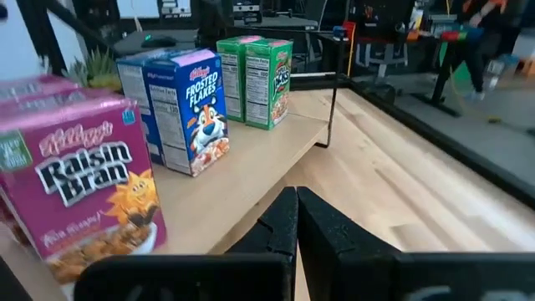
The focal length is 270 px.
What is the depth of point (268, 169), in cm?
32.7
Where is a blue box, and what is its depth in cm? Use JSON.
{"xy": [180, 74], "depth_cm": 25.5}
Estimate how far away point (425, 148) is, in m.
0.465
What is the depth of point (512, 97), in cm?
327.2
